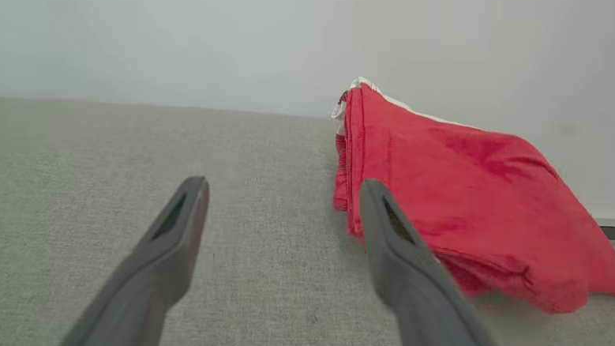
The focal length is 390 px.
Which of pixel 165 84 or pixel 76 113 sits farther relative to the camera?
pixel 165 84

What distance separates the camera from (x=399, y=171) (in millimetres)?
267

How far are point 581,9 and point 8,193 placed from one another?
2.586 ft

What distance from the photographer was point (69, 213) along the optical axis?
267 millimetres

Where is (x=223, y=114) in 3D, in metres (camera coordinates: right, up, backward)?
(-0.092, 0.064, -0.422)

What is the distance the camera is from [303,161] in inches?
13.96

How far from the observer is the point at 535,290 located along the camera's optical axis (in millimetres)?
229

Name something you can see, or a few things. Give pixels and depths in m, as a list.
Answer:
- garment (471, 205): 0.271 m

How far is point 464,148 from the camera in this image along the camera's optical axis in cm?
30.4

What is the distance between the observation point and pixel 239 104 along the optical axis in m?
0.655

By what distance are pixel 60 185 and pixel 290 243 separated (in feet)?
0.599

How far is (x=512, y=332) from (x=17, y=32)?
72.4cm

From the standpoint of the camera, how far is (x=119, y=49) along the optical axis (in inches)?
23.12

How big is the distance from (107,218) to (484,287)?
9.93 inches

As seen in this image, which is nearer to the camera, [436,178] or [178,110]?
[436,178]

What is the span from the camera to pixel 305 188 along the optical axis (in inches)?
12.64

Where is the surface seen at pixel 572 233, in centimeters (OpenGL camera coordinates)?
(18.9, -4.2, -28.9)

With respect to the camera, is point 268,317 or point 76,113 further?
point 76,113
